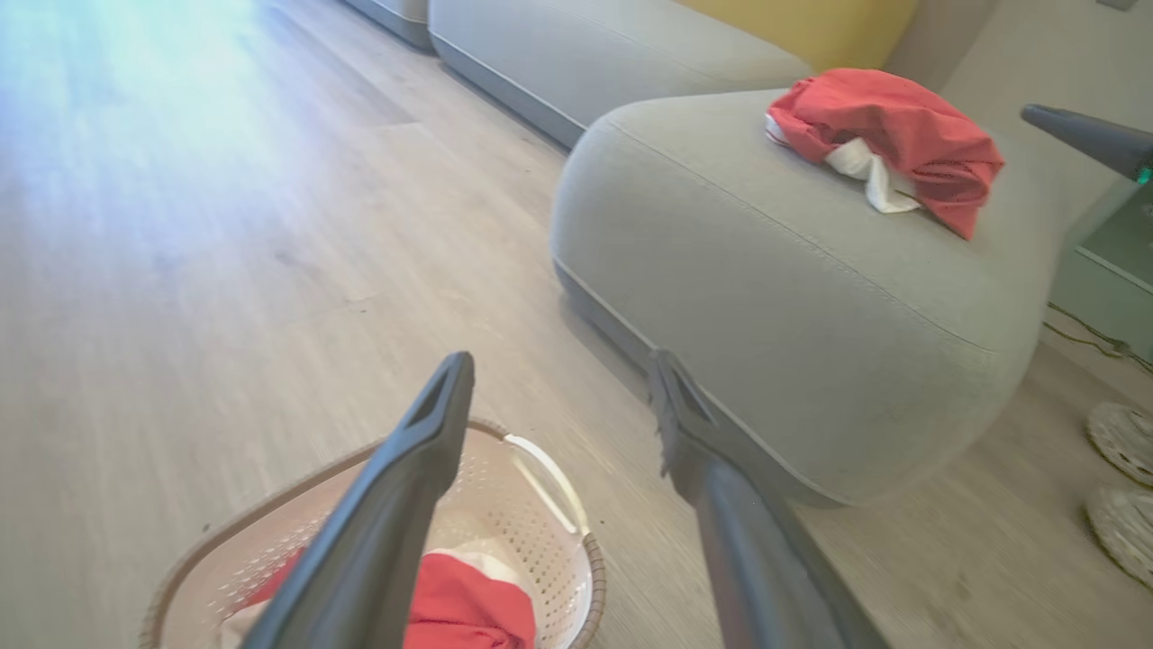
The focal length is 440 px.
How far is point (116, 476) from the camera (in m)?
0.468
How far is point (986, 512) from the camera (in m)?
0.662
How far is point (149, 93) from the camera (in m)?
1.079
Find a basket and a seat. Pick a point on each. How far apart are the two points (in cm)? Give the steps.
Basket: pixel (531, 531), depth ~ 44.5 cm
Seat: pixel (792, 269), depth ~ 44.0 cm
Difference across the image ~ 37.4 cm
Depth difference = 44.5 - 44.0 = 0.5 cm
Distance = sqrt(difference across the image**2 + depth difference**2) = sqrt(37.4**2 + 0.5**2) = 37.4 cm
